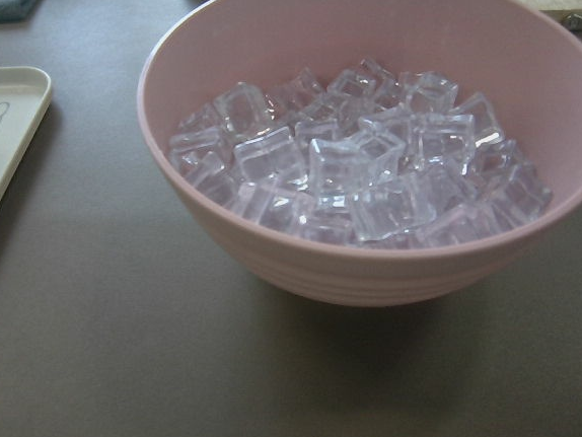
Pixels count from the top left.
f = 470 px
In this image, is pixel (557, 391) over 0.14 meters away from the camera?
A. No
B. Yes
B.
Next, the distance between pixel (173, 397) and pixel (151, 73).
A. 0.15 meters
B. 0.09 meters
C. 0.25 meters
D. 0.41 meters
A.
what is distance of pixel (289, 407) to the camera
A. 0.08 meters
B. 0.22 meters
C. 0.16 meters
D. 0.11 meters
B.
